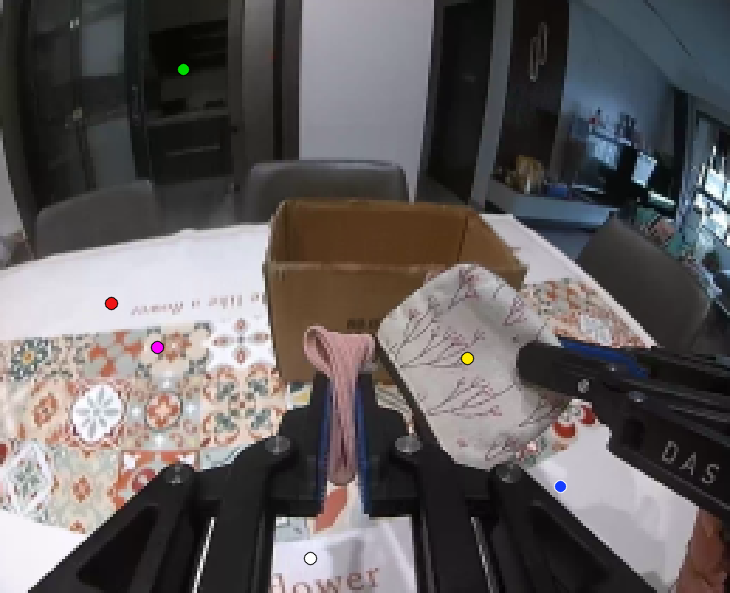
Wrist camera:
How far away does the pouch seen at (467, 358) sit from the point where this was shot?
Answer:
Roughly 14.2cm from the viewpoint.
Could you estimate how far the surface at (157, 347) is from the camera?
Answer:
34.6cm from the camera.
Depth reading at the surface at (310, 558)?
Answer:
It's about 19.1cm away.
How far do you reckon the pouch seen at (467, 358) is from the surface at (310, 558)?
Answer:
roughly 20.1cm
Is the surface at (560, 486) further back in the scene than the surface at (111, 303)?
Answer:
no
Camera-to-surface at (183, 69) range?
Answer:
Somewhere near 229.1cm.
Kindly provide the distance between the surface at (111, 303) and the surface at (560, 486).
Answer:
Roughly 64.0cm.
